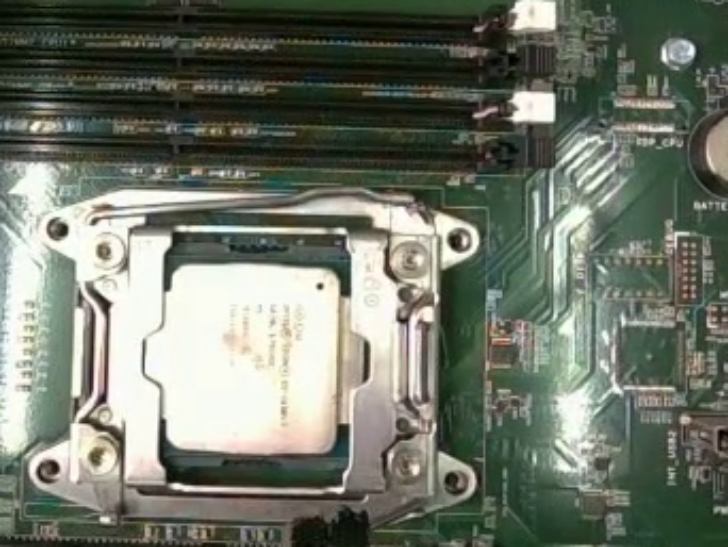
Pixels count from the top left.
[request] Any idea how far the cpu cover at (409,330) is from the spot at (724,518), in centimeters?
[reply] Straight line: 9 cm.
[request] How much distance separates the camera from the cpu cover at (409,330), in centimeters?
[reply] 20 cm from the camera.
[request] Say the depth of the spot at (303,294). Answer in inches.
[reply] The depth is 7 in.
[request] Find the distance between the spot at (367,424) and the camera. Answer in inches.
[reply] It's 8 in away.
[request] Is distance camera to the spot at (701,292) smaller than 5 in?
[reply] No
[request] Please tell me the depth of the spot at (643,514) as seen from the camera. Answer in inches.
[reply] Maybe 8 in.
